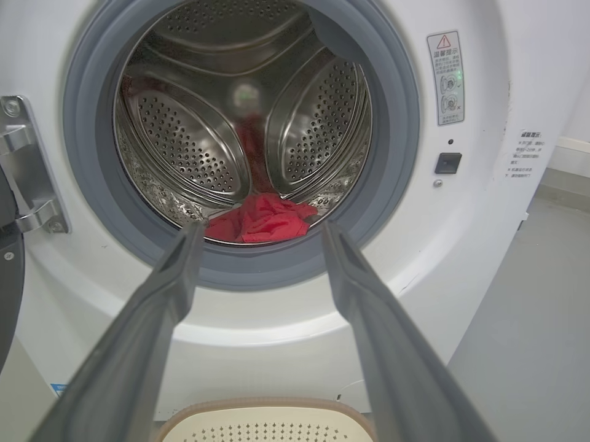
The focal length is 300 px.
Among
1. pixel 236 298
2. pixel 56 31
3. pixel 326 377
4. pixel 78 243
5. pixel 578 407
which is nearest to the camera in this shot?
pixel 56 31

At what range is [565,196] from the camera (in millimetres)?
1344

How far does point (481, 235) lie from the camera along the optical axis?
0.350 m

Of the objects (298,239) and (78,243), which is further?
(298,239)

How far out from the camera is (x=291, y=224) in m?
0.433

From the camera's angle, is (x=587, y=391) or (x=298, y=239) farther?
(x=587, y=391)

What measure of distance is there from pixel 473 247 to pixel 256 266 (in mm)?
254

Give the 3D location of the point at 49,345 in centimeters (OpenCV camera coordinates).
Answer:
(-32.6, 16.7, 37.1)

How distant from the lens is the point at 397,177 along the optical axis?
0.319m

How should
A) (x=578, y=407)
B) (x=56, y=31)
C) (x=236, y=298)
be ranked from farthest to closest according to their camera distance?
(x=578, y=407), (x=236, y=298), (x=56, y=31)

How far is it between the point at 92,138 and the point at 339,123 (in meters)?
0.549

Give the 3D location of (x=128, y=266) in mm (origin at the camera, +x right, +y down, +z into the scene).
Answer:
(-197, 54, 342)

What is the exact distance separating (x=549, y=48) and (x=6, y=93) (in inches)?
18.36

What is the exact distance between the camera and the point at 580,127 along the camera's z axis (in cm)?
141.5

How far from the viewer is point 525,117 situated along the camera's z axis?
0.924 ft

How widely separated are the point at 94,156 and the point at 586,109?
1906 millimetres

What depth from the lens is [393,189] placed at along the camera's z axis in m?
0.326

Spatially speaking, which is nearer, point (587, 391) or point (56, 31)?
point (56, 31)

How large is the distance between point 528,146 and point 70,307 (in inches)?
20.68

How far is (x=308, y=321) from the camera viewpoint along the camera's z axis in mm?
415

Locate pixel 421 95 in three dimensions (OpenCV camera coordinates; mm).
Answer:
(116, -116, 282)

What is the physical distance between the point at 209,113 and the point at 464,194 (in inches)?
20.65

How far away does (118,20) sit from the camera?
0.218 m
